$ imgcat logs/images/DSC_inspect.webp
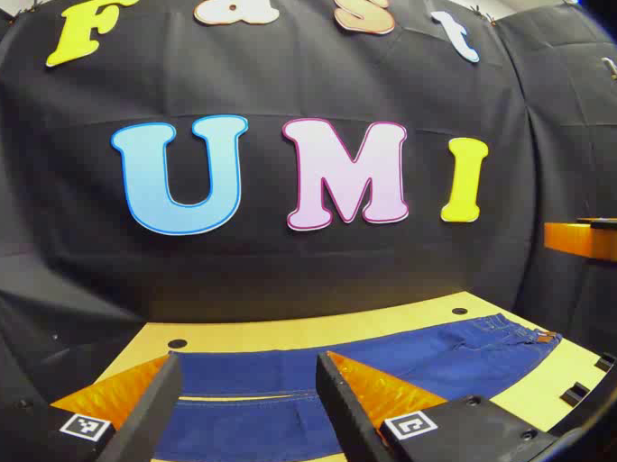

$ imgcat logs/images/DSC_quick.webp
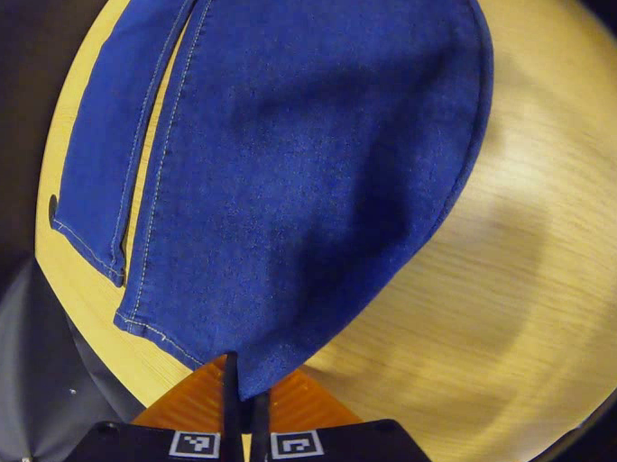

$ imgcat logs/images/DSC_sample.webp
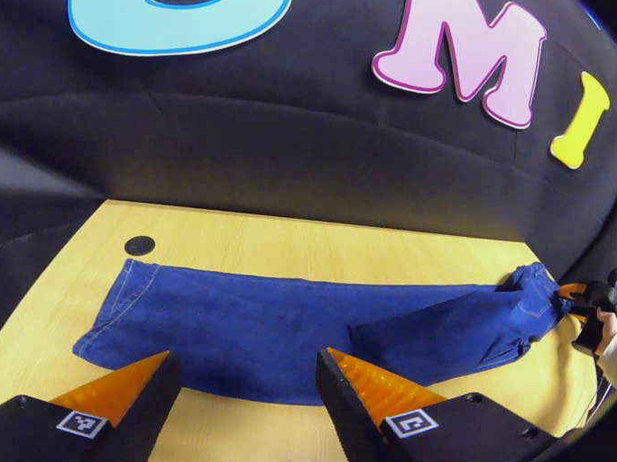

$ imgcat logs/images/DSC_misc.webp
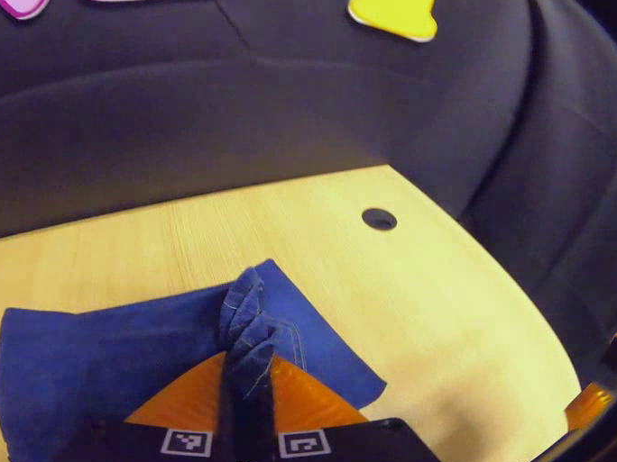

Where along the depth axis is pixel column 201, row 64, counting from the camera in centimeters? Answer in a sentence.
From where the picture was taken, pixel column 201, row 64 is about 21.7cm away.
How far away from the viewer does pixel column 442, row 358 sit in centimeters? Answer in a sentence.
Seen from the camera, pixel column 442, row 358 lies at a depth of 26.1cm.
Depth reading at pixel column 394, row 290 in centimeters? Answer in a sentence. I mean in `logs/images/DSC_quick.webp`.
Measured from the camera, pixel column 394, row 290 is 11.2cm away.
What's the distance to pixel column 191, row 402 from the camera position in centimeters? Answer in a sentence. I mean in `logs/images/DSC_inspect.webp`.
From the lens, pixel column 191, row 402 is about 40.8cm away.
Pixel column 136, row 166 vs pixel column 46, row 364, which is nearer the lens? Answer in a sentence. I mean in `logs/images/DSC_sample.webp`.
Checking pixel column 136, row 166 against pixel column 46, row 364, the one with less depth is pixel column 46, row 364.
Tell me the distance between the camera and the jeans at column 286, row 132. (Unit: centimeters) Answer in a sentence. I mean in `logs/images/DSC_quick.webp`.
The distance between the lens and the jeans at column 286, row 132 is 12.5cm.
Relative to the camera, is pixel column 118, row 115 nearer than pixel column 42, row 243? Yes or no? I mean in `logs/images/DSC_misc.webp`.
yes
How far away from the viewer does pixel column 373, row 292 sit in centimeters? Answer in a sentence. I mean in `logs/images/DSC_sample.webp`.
Pixel column 373, row 292 appears at a camera distance of 43.6cm.
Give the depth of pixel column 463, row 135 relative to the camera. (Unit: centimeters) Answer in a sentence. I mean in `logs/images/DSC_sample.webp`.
The scene depth at pixel column 463, row 135 is 38.8cm.
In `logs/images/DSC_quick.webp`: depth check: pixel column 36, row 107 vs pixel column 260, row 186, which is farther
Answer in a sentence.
Between pixel column 36, row 107 and pixel column 260, row 186, the greater distance from the camera belongs to pixel column 36, row 107.
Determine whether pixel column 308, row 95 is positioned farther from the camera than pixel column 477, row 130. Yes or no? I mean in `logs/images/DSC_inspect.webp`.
no
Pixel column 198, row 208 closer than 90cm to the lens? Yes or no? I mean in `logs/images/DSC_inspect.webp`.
yes
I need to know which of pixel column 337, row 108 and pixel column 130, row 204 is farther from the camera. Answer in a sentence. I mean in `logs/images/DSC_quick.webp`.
Comparing pixel column 337, row 108 with pixel column 130, row 204, the object at greater depth is pixel column 130, row 204.
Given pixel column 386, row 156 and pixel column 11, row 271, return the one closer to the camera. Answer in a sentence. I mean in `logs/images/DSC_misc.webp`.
Of the two, pixel column 386, row 156 and pixel column 11, row 271, the one nearest the camera is pixel column 11, row 271.
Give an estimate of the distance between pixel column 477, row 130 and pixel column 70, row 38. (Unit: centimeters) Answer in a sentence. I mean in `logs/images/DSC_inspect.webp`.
Pixel column 70, row 38 lies at a distance from pixel column 477, row 130 of about 131.1cm.
